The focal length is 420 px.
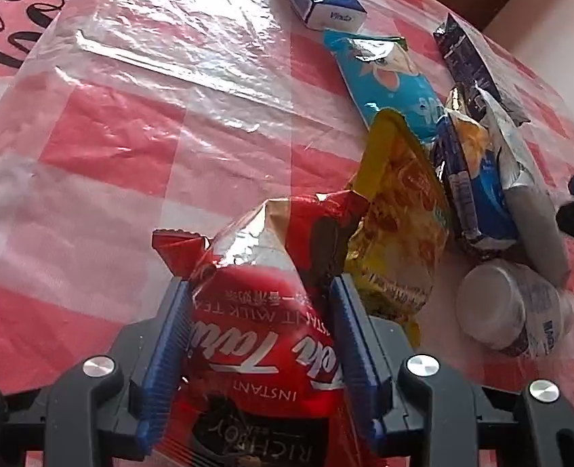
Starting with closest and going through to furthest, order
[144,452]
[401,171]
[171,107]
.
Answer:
1. [144,452]
2. [401,171]
3. [171,107]

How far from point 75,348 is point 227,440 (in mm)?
65

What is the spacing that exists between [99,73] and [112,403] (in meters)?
0.170

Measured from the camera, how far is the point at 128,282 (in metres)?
0.145

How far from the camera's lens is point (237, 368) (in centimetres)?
9.8

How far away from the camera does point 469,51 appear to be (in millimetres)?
334

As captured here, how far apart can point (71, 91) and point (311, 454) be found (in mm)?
181

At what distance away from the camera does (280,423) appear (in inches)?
3.74

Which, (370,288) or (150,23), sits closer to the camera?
(370,288)

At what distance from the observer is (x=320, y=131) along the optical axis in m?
0.230

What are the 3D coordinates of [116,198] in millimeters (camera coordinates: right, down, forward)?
(-69, -13, 158)

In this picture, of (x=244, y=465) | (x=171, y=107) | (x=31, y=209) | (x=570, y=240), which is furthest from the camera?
(x=570, y=240)

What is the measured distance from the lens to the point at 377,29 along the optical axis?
0.335 m

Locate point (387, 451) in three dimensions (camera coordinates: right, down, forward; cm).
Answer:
(2.0, 4.3, 7.1)

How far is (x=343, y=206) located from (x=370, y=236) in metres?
0.034

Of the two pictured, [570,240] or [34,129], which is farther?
[570,240]

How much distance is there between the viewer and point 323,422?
9.5cm

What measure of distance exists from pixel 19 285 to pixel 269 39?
0.707 feet

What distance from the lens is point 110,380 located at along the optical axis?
0.246ft

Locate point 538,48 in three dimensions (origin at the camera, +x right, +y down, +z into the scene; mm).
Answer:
(885, -602, 1138)

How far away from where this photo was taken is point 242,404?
0.096 m

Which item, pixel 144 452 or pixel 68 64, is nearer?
pixel 144 452

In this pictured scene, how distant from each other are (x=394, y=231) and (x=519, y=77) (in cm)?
44.5
